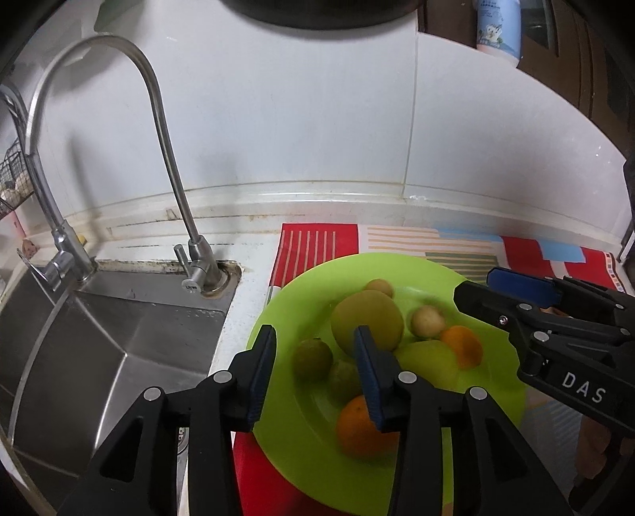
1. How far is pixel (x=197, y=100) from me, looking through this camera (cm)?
20.0 cm
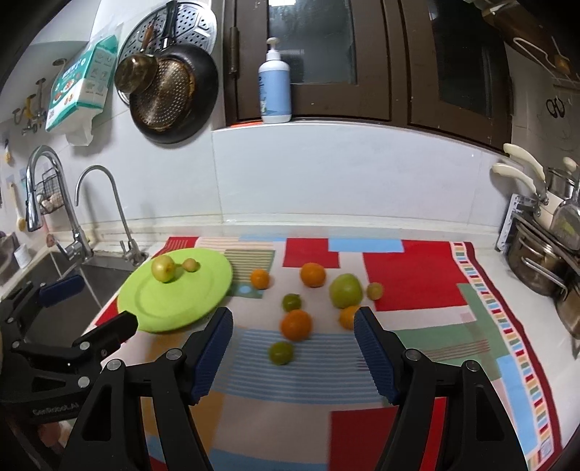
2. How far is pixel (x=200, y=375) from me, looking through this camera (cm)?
6.9 cm
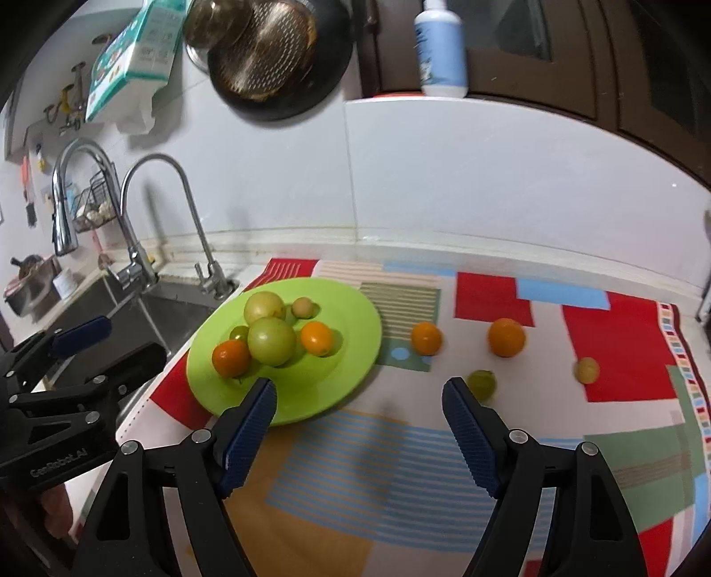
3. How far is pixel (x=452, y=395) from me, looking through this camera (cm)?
10.3 cm
